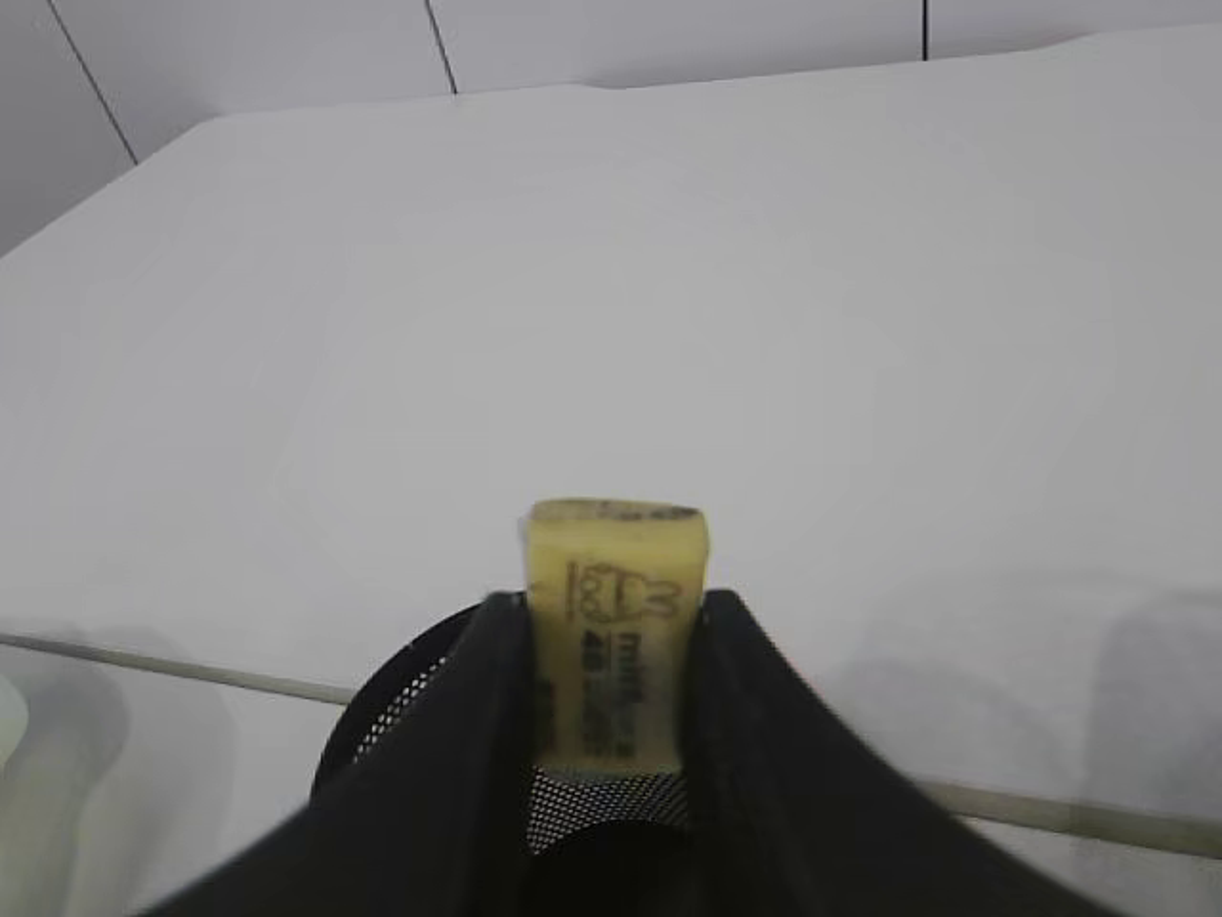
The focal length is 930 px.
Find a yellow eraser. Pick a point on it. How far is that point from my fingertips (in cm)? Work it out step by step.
Where the fingertips would meet: pixel (606, 618), depth ≈ 12.1 cm
Yellow eraser: pixel (617, 600), depth ≈ 10.7 cm
Forward = object depth - fingertip depth = 10.7 - 12.1 = -1.4 cm
Right of the fingertips ≈ 0.1 cm
Down from the fingertips ≈ -0.5 cm
Straight-line distance = sqrt(forward^2 + right^2 + down^2) = sqrt((-1.4)^2 + 0.1^2 + (-0.5)^2) = 1.5 cm
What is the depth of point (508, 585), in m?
0.363
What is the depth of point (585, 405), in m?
0.445
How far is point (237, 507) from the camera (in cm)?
44.1
